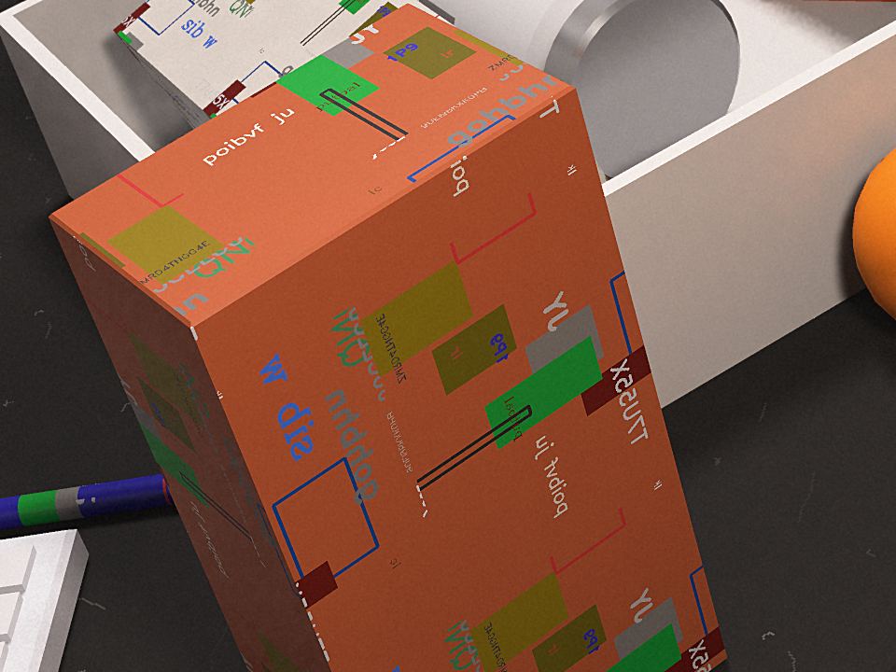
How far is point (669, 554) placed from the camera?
562 millimetres

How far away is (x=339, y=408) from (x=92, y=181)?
328mm

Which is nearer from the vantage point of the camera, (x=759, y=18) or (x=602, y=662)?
(x=602, y=662)

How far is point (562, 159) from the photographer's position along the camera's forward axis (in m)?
0.49

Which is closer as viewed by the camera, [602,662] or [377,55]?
[377,55]

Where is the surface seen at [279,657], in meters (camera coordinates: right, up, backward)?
(-0.039, -0.074, -0.549)

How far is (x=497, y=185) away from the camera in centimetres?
48.7

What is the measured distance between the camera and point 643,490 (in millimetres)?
548

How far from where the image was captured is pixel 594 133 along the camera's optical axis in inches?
28.66

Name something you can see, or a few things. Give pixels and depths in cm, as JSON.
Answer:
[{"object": "box", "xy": [400, 371], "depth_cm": 49.2}]

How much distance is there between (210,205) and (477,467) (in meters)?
0.08

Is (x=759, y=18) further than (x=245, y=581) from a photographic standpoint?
Yes

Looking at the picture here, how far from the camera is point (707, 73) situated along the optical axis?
74.0cm

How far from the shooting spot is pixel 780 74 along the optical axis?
30.94 inches

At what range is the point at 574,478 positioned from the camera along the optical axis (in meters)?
0.53

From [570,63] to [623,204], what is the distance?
0.09 m

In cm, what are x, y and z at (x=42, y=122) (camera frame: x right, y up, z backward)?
(-14.1, 7.4, -82.2)
